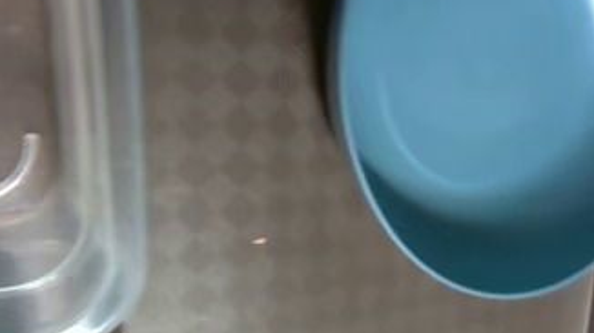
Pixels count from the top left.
- Guess how far the surface at (547, 290) is from the lens. A rough figure will do.
- 0.26 m
- Guess how far the surface at (465, 322) is from the lens. A rough figure will do.
- 0.31 m
- Guess how far the surface at (314, 228) is from the lens. A rough figure will do.
- 0.26 m
- Guess how far the surface at (507, 217) is from the lens. A rough figure will do.
- 0.29 m
- Guess how far the surface at (254, 268) is from the lens. A rough figure will do.
- 0.26 m
- Guess how far the surface at (55, 139) is from the lens. A rough figure will do.
- 0.22 m
